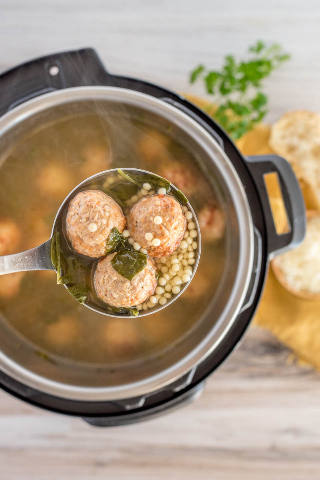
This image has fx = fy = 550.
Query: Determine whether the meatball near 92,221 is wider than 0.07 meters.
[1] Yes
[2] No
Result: 2
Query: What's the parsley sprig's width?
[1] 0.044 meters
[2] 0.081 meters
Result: 2
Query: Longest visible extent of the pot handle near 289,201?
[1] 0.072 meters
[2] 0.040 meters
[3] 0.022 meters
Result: 1
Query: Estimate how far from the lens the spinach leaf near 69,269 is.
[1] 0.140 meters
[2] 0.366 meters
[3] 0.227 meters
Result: 2
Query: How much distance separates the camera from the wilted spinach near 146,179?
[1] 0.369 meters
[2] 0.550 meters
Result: 1
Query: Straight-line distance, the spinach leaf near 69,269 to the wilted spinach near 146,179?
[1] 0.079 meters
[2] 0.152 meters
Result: 1
